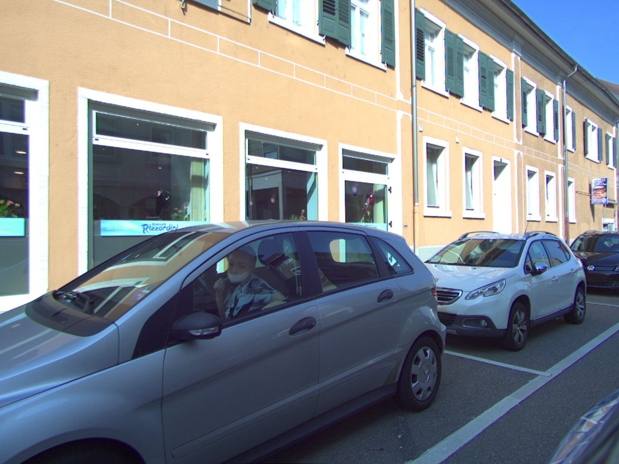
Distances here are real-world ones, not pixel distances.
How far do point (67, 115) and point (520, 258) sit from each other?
6344 mm

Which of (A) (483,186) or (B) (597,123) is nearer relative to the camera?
(A) (483,186)

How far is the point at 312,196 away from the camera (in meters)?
7.91

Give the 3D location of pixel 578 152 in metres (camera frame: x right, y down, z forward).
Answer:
(12.64, -3.62, 18.97)

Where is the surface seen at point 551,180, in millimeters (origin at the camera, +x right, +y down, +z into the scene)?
(10183, -2108, 16940)

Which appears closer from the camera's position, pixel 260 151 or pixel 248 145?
pixel 248 145

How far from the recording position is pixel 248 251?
2763mm

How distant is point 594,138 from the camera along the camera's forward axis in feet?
69.1

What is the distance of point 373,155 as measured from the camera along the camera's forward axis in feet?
28.6

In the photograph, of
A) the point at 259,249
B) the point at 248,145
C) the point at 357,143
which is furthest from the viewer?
the point at 357,143

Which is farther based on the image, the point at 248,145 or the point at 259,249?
the point at 248,145

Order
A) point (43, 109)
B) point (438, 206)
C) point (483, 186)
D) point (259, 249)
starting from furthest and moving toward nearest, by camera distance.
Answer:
1. point (483, 186)
2. point (438, 206)
3. point (43, 109)
4. point (259, 249)

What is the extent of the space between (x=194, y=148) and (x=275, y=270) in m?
2.70

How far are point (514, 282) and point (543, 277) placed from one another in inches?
35.9

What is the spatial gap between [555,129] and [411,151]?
11.0 meters

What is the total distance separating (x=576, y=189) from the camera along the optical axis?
18.6 metres

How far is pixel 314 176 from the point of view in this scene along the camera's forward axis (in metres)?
7.86

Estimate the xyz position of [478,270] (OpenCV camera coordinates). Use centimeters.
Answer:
(230, 50, 543)

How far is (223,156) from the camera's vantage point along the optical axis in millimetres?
6052

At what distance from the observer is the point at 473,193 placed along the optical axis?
459 inches

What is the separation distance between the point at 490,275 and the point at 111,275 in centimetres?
452

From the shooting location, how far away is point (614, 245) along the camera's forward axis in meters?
12.6

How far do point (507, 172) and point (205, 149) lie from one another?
1151 cm
